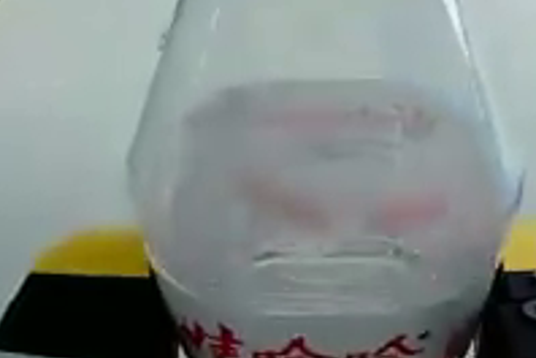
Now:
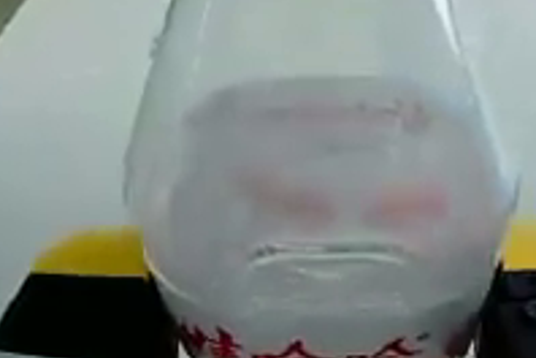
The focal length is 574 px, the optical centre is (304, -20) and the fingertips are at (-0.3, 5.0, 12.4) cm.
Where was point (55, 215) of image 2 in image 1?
[41, 215]
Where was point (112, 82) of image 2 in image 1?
[85, 89]
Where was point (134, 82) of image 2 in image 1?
[134, 79]
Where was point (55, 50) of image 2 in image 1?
[29, 49]
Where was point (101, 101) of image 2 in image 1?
[81, 105]
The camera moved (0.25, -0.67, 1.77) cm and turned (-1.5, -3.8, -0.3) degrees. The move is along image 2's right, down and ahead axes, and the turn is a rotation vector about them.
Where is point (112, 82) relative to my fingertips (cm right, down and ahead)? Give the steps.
Same point in image 1: (85, 89)
Lens distortion: too large to triangulate
Depth ≈ 30.5 cm
Right of the camera ≈ -10.8 cm
Down from the camera ≈ 5.7 cm
Offset = (right, down, depth) - fingertips = (-10.8, 5.7, 30.5) - (-0.3, 5.0, 12.4) = (-10.5, 0.7, 18.1) cm
Would the fingertips close on that exact spot? no
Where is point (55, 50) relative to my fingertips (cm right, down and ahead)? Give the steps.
Same point in image 1: (29, 49)
Lens distortion: too large to triangulate
Depth ≈ 33.7 cm
Right of the camera ≈ -15.8 cm
Down from the camera ≈ 4.4 cm
Offset = (right, down, depth) - fingertips = (-15.8, 4.4, 33.7) - (-0.3, 5.0, 12.4) = (-15.5, -0.6, 21.3) cm
Would the fingertips close on that exact spot? no
